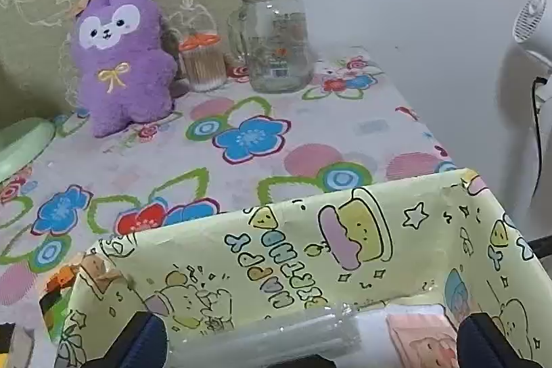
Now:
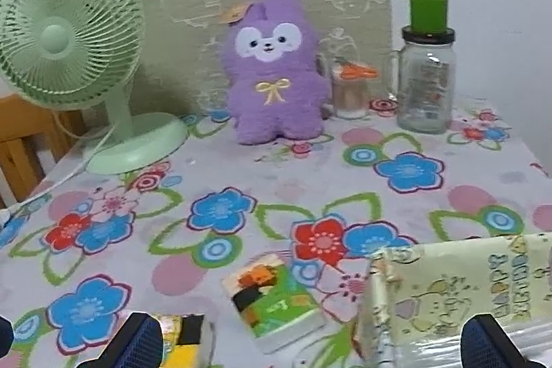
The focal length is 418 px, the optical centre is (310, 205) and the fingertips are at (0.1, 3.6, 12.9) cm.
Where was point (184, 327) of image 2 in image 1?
out of view
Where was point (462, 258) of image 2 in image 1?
[187, 244]
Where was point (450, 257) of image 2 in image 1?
[172, 244]
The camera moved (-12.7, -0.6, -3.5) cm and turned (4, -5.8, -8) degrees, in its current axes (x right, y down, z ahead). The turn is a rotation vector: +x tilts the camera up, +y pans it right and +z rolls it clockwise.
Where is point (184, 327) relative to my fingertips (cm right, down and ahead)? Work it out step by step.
Same point in image 1: out of view, so can't triangulate
Estimated depth ≈ 28.7 cm
Right of the camera ≈ -9.2 cm
Down from the camera ≈ 8.9 cm
Offset = (right, down, depth) - fingertips = (-9.2, 8.9, 28.7) - (0.1, 3.6, 12.9) = (-9.3, 5.3, 15.8) cm
Between the fingers? no
